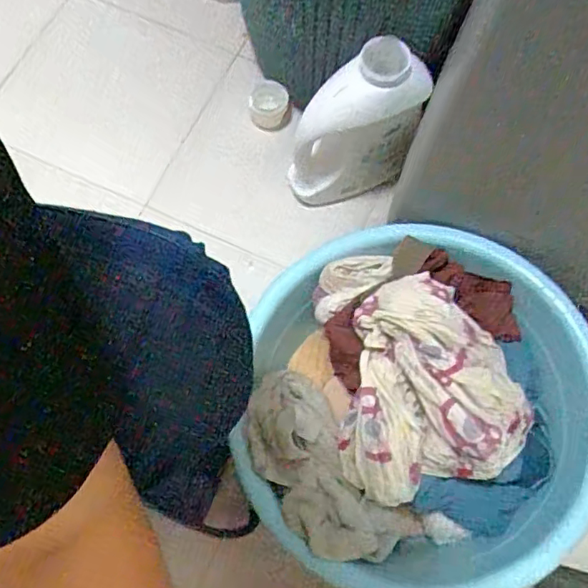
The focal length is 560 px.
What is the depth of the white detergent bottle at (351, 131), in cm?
73.0
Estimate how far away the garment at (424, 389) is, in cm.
55.5
